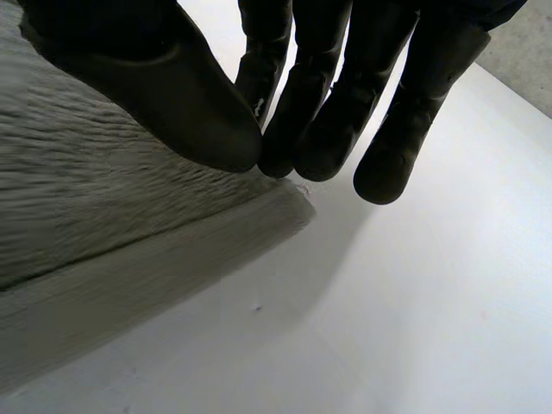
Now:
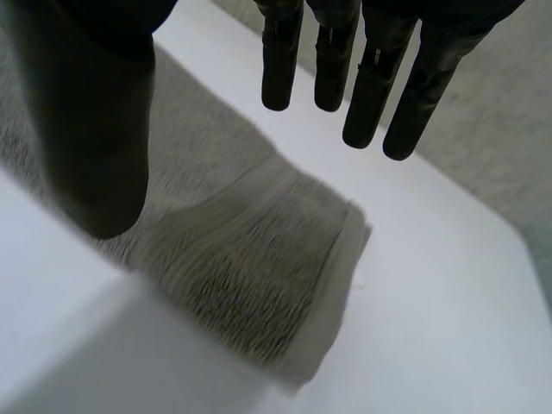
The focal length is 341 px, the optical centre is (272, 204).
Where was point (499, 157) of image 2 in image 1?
out of view
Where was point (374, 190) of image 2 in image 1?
[546, 183]
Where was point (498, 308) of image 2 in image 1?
out of view
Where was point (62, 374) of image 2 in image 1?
out of view
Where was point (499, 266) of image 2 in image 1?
out of view
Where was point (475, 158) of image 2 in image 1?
out of view
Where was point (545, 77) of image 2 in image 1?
out of view
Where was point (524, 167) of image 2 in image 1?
out of view
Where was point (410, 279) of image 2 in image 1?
out of view
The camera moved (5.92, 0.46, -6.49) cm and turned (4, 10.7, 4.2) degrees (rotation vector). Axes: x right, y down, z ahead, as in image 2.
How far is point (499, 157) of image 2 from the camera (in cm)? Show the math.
Same point in image 1: out of view, so can't triangulate
Estimated depth ≈ 55.9 cm
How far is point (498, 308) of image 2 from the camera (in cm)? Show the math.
Same point in image 1: out of view, so can't triangulate
Estimated depth ≈ 35.1 cm
